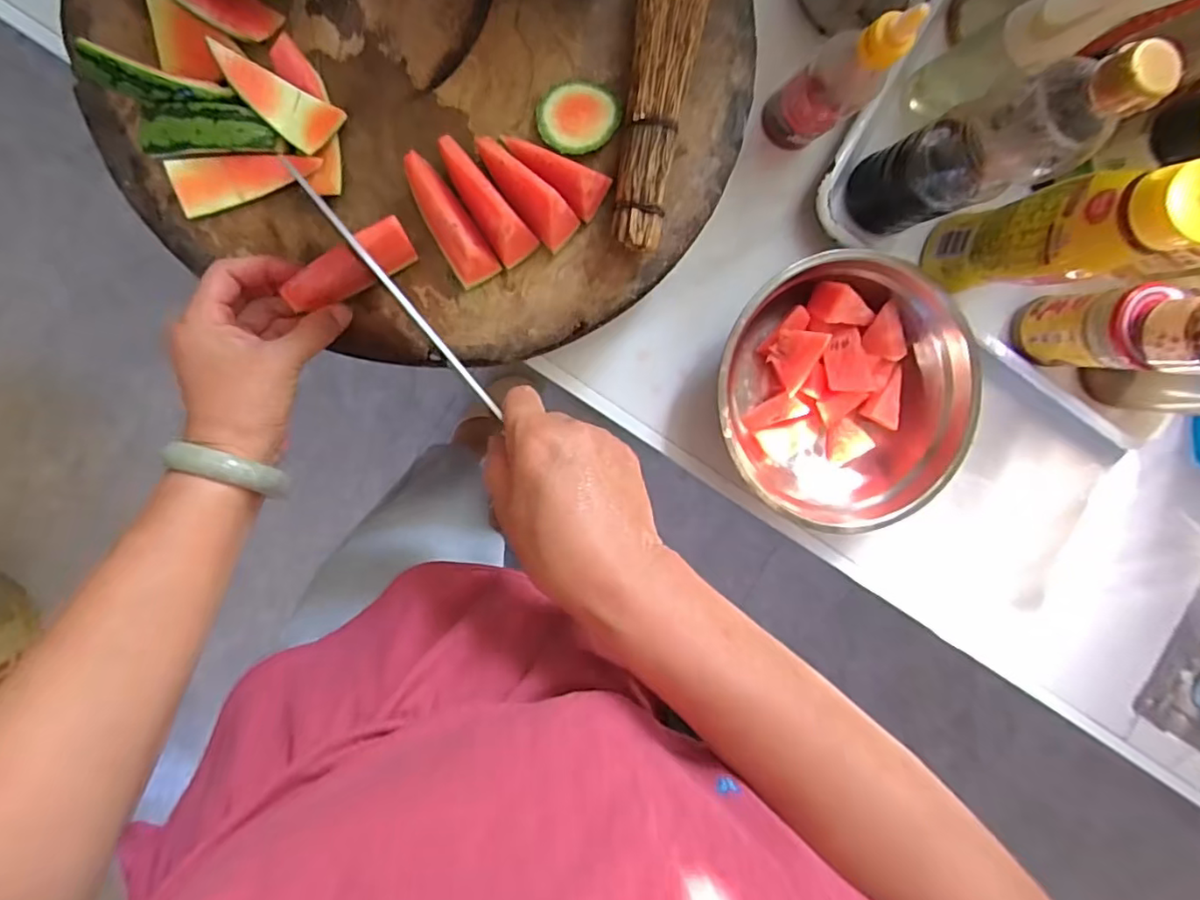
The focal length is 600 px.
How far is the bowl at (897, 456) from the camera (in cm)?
53.4
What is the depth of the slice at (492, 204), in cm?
41.3
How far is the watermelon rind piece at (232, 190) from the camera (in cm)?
40.7
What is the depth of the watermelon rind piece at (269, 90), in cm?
40.0
